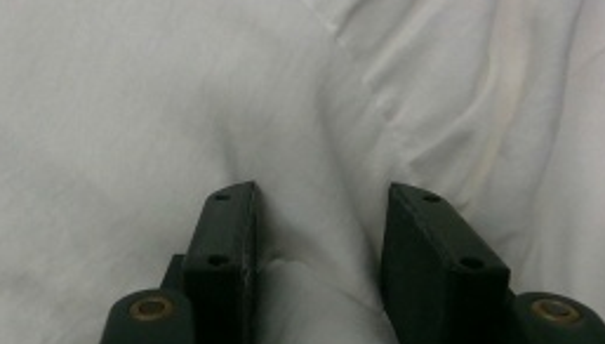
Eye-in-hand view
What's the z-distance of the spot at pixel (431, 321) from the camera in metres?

Maybe 0.079 m.

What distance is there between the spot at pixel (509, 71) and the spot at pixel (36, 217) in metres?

About 0.119 m apart.

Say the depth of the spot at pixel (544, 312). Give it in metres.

It's 0.069 m away.

